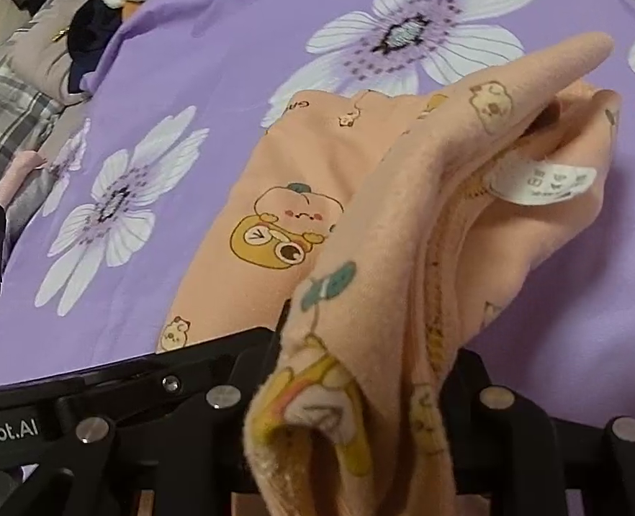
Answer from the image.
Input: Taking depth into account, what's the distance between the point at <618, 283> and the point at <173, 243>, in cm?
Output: Approx. 29.4 cm.
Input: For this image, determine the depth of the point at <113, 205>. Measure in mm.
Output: Approx. 438 mm.
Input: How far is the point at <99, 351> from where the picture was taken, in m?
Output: Approx. 0.307 m.
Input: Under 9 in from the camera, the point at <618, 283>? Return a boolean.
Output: True
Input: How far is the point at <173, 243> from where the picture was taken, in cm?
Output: Approx. 32.9 cm.
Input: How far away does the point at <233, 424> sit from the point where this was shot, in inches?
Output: Approx. 3.1 in.
